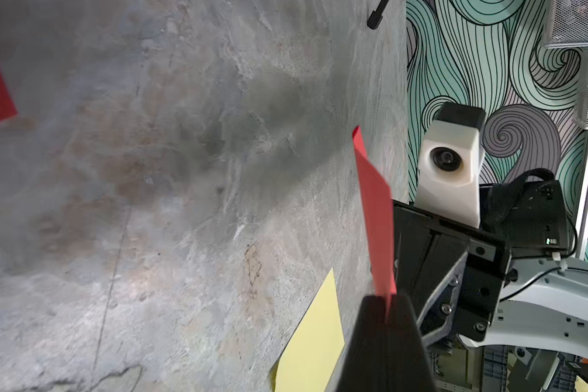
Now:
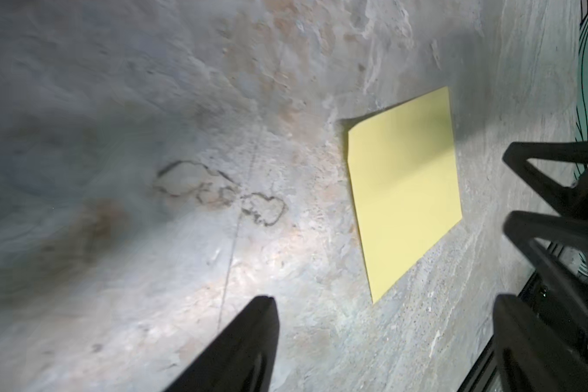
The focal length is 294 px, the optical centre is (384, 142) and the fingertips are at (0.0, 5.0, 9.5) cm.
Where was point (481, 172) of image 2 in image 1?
[337, 225]
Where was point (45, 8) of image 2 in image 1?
out of view
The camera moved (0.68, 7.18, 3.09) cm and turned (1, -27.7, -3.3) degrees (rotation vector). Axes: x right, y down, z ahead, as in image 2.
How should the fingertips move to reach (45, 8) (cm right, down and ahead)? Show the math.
Same point in image 1: out of view, so can't triangulate
Estimated depth ≈ 9.0 cm
Right of the camera ≈ -10.5 cm
Down from the camera ≈ -3.9 cm
From the fingertips = (right, down, depth) − fingertips = (-10.5, -3.9, 9.0) − (0.0, 5.0, 9.5) = (-10.5, -8.9, -0.5) cm
Between the fingers? no
